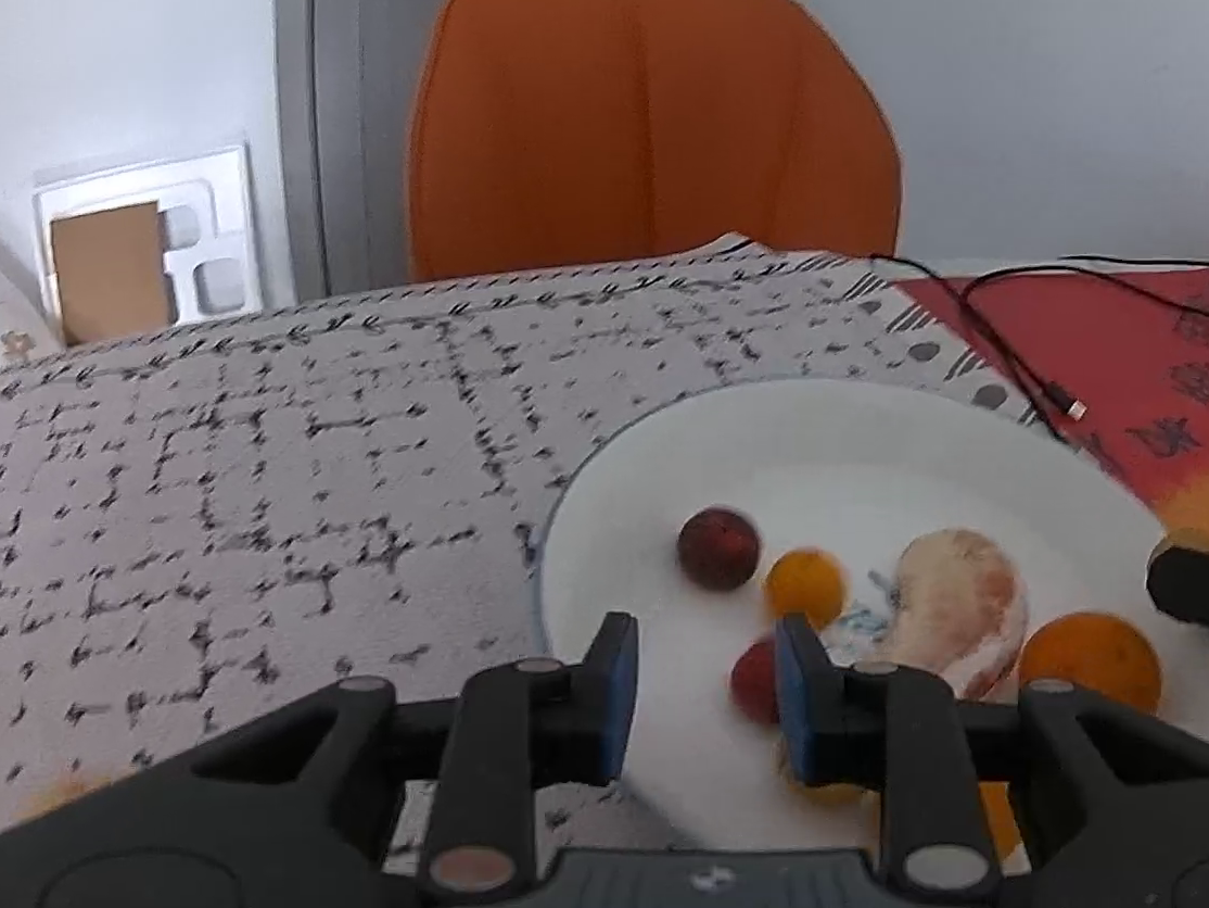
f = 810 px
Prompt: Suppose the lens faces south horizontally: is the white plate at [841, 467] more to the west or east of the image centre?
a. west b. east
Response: a

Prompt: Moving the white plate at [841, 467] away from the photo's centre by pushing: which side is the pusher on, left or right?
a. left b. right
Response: a

